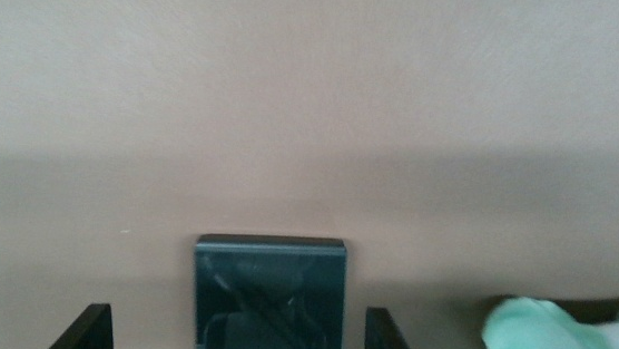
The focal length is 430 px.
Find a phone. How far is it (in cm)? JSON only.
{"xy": [268, 319], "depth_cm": 21.2}
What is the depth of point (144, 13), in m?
0.20
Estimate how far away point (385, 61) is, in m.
0.20
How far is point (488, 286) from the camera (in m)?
0.21
